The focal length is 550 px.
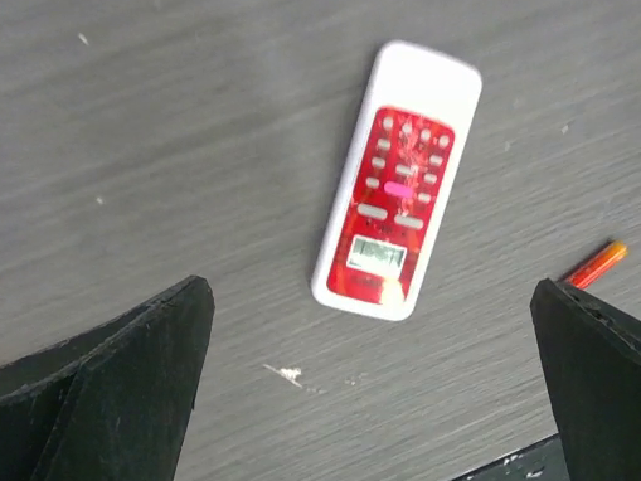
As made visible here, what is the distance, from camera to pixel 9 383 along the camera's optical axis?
8.6 centimetres

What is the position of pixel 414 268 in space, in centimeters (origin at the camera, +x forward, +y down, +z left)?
(27.1, 1.4, -4.8)

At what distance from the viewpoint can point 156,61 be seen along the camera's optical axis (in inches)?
10.24

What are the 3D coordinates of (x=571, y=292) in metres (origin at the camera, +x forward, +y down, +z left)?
(0.123, 0.012, -0.060)

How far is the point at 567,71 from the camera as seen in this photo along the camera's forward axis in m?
0.272

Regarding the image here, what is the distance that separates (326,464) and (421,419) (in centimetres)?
5.7

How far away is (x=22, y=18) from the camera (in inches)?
9.97

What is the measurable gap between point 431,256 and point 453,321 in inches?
1.58

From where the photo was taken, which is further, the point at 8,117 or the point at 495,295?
the point at 495,295

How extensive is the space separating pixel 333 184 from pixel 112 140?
0.344ft

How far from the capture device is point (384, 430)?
0.305 metres

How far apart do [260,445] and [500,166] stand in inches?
7.76

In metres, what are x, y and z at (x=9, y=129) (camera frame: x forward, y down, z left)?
(0.262, -0.051, 0.139)

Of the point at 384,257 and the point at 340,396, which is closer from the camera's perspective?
the point at 384,257

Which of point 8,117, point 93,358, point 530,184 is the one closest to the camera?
point 93,358

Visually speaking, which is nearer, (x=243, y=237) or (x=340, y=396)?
(x=243, y=237)

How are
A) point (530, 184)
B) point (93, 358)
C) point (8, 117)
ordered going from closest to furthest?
1. point (93, 358)
2. point (8, 117)
3. point (530, 184)

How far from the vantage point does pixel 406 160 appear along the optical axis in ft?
0.850

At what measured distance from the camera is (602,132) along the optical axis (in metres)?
0.280

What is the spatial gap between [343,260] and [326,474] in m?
0.127

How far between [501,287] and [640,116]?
12.3cm

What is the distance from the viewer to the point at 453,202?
0.925 feet

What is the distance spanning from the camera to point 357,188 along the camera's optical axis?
261 millimetres
